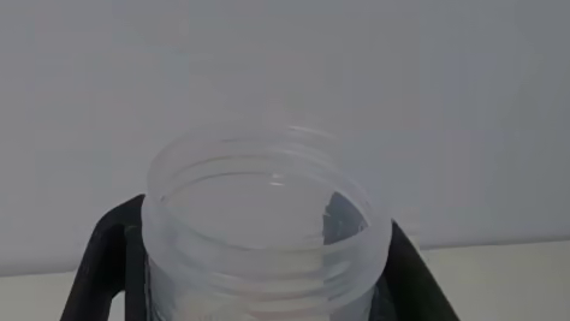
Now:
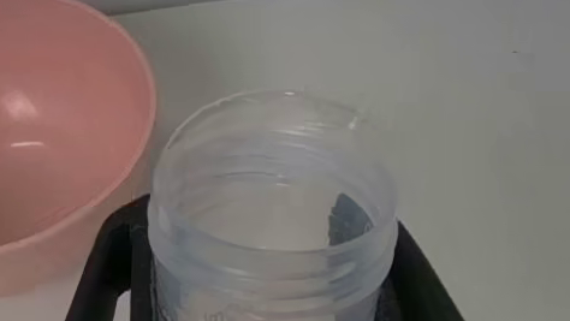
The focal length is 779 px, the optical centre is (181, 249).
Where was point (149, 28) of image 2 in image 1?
out of view
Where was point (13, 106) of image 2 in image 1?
out of view
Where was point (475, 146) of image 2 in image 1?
out of view
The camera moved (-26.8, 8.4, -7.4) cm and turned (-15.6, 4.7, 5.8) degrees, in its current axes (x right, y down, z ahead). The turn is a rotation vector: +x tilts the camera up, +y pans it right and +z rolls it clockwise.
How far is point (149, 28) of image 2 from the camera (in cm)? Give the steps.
Match in image 1: out of view, so can't triangulate
Estimated depth ≈ 45.2 cm
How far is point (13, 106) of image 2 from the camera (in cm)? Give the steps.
Match in image 1: out of view, so can't triangulate
Estimated depth ≈ 38.4 cm
